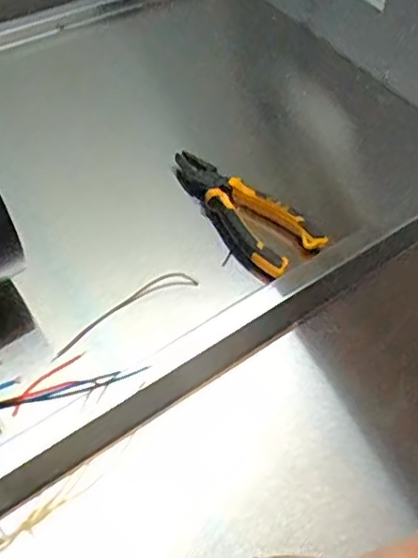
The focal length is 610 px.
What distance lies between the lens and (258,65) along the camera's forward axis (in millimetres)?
860

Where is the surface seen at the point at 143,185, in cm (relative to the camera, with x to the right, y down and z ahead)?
(-12.1, -17.3, 113.3)

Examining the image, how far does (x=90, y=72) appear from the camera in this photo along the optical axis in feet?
3.37

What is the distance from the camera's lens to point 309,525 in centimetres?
47.1

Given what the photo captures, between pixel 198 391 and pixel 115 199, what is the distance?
68.3cm

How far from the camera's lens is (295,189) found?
38.78 inches

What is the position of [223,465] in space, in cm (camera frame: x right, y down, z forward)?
(1.3, 16.7, 54.6)

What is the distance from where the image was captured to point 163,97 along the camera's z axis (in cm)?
101.2

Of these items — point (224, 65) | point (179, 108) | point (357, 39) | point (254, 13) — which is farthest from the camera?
point (179, 108)

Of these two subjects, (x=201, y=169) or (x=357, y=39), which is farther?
(x=357, y=39)

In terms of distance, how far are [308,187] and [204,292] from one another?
0.984 ft

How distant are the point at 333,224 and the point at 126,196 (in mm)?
405

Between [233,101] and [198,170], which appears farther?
[233,101]

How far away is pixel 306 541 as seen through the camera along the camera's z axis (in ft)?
1.53

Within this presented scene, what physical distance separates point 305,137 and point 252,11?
187 mm

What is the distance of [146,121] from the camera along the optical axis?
41.51 inches

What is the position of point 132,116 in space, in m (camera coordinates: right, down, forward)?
(-0.130, -0.279, 1.058)

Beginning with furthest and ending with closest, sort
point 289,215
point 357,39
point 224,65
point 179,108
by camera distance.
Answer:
1. point 179,108
2. point 224,65
3. point 357,39
4. point 289,215

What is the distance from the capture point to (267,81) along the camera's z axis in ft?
2.85

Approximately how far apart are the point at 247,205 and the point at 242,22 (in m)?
0.40

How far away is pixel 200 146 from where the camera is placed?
3.402 feet

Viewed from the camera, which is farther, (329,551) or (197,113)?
(197,113)

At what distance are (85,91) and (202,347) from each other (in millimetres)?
701
